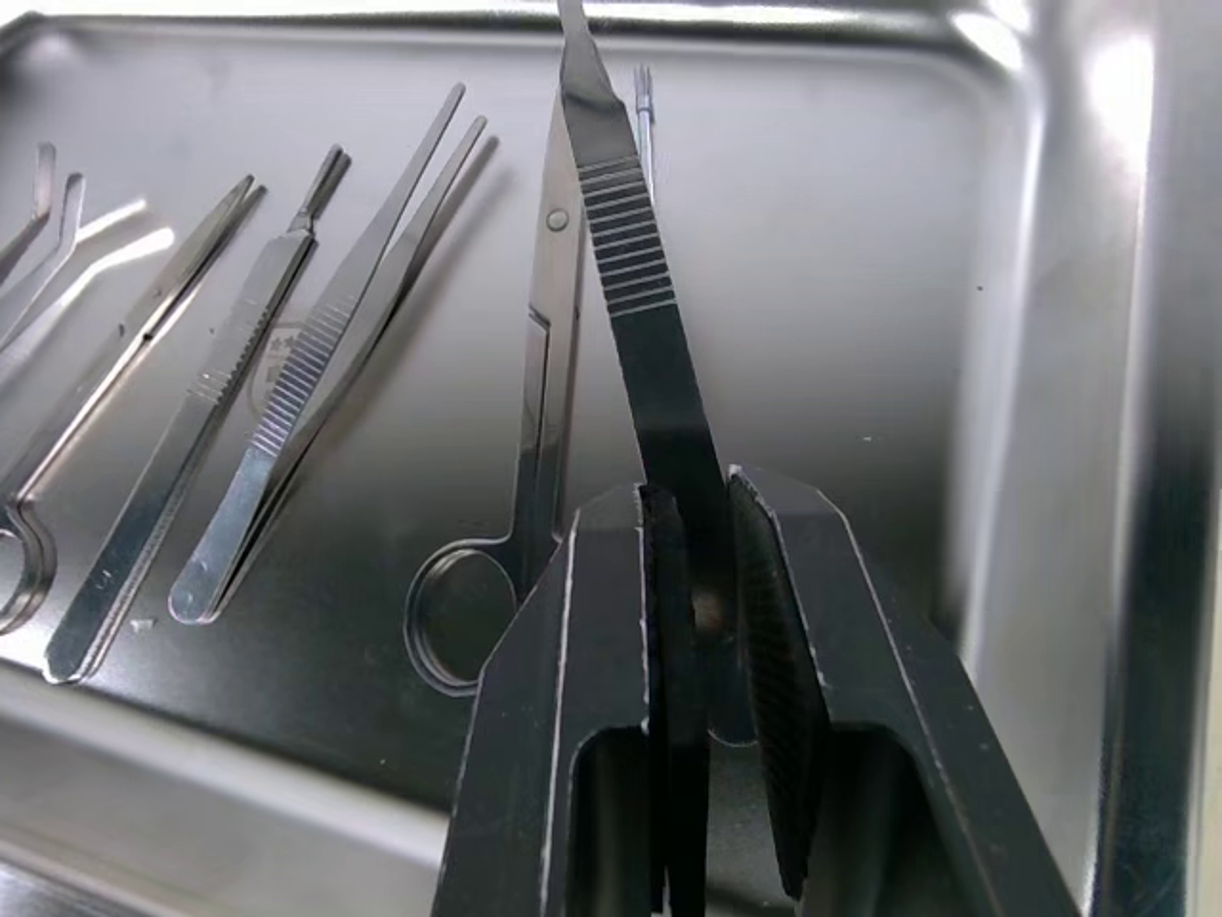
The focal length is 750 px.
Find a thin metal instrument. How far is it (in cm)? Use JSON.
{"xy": [86, 629], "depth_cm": 13.1}
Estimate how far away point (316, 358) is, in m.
0.140
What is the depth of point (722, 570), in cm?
9.5
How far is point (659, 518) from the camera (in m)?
0.088
